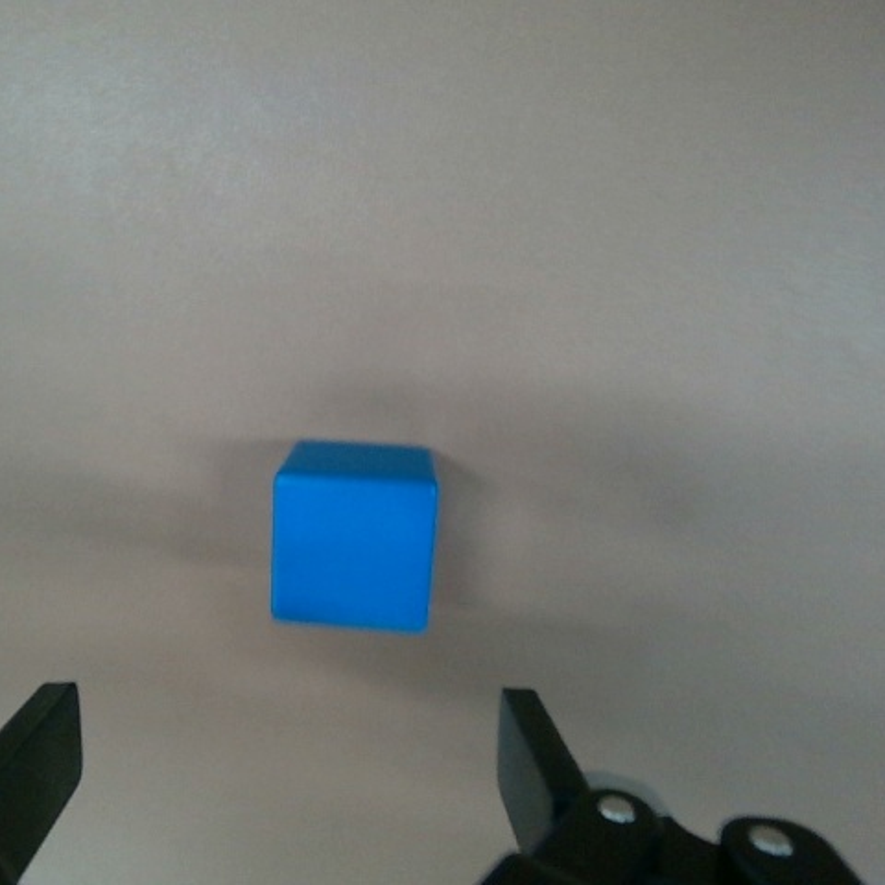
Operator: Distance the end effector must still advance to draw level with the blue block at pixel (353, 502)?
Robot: Approx. 6 cm.
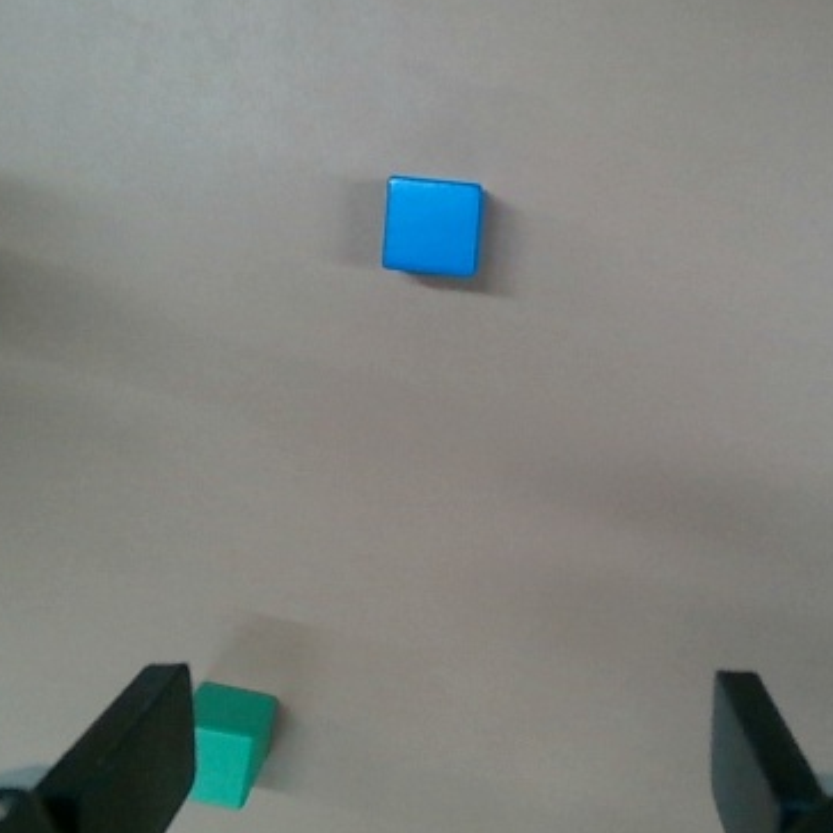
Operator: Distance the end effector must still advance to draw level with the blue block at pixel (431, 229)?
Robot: Approx. 32 cm.
